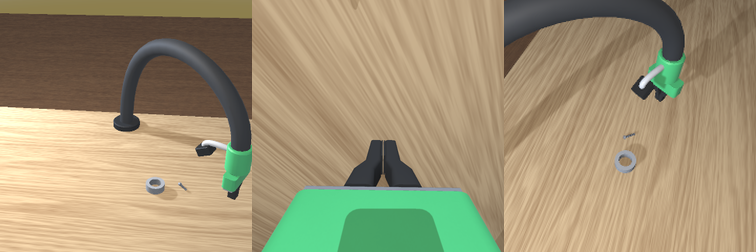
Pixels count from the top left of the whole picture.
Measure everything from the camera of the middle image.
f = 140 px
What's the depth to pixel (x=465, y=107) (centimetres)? 13.2
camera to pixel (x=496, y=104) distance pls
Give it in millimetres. 130
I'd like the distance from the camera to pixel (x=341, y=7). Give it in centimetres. 9.9
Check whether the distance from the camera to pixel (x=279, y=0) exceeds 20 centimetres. No.
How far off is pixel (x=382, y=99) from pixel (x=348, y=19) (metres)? 0.067
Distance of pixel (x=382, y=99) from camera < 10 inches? Yes.
